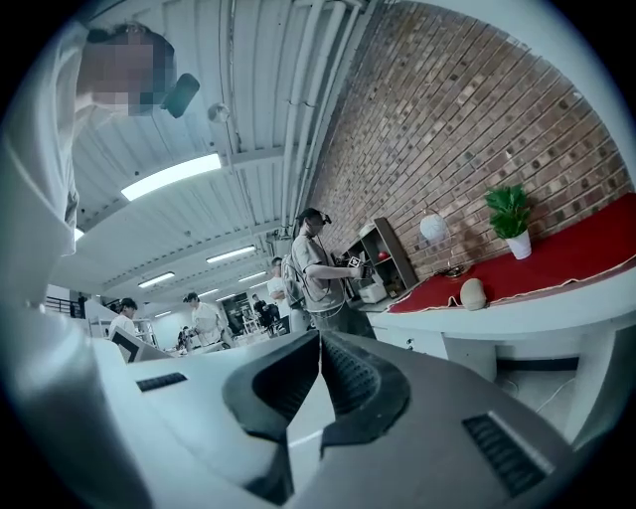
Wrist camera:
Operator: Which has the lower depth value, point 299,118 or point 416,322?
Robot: point 416,322
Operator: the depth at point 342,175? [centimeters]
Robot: ~151 centimeters
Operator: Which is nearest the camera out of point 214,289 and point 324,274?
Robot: point 324,274
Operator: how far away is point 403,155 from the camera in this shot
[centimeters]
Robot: ~83 centimeters
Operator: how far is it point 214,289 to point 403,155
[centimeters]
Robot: ~519 centimeters
